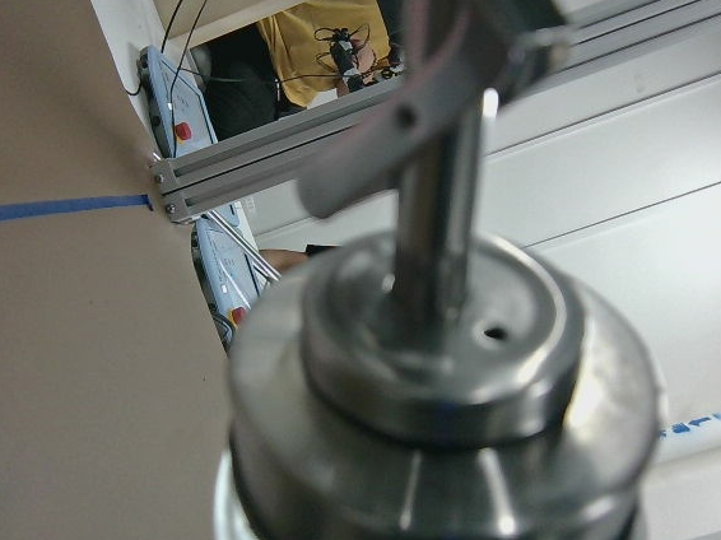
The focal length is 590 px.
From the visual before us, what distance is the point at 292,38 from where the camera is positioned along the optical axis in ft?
5.073

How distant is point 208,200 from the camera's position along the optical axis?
60.2cm

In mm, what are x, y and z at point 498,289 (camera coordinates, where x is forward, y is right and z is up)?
(136, 32, -4)

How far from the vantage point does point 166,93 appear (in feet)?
3.167

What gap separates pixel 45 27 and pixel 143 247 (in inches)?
8.05

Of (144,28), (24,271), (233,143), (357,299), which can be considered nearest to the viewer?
(357,299)

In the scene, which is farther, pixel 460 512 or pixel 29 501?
pixel 29 501

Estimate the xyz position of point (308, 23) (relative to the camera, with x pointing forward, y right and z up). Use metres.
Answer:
(1.526, -0.135, 0.646)

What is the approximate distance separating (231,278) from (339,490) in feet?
2.981

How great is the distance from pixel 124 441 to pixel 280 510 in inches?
13.29

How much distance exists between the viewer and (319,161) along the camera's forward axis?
5.50 inches

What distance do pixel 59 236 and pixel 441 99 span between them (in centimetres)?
38.2

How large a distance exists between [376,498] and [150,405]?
400mm

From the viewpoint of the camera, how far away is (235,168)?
593mm

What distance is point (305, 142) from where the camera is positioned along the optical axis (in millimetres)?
585

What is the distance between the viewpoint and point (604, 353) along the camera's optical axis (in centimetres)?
13.3

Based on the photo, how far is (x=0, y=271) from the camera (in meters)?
0.346

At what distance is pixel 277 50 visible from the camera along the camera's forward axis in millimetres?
1542

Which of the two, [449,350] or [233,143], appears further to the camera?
[233,143]

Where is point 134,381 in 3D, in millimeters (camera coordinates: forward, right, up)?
(452, -175, -86)

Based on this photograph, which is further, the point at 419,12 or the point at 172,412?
the point at 172,412

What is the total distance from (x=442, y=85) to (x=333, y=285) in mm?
53

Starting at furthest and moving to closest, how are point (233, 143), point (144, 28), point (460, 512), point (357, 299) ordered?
1. point (144, 28)
2. point (233, 143)
3. point (357, 299)
4. point (460, 512)
